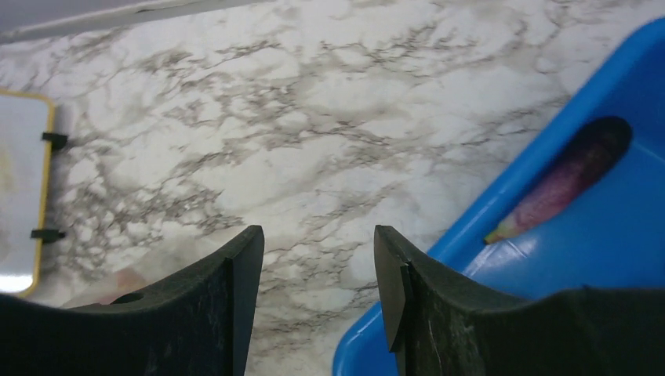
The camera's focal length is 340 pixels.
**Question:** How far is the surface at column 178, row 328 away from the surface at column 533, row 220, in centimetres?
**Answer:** 34.3

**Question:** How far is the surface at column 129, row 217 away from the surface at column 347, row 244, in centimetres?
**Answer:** 31.8

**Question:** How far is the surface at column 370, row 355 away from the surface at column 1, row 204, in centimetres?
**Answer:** 53.8

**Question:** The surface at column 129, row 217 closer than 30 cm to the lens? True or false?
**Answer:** false

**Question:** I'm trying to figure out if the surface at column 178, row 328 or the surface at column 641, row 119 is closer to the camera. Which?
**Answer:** surface at column 178, row 328

